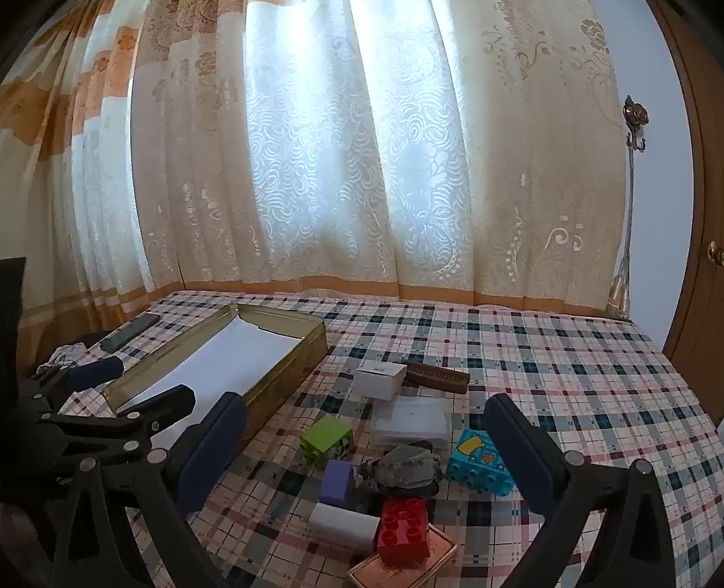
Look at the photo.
the spot at pixel (x=155, y=253) depth - 655 millimetres
the spot at pixel (x=122, y=296) range from camera - 704 millimetres
more distant of the red block @ (x=404, y=528) / the spot at pixel (x=367, y=155) - the spot at pixel (x=367, y=155)
the spot at pixel (x=144, y=363) camera distance - 308 millimetres
real distance the spot at pixel (x=189, y=198) to the red block @ (x=404, y=528) - 748 millimetres
depth to the spot at pixel (x=324, y=207) - 557 millimetres
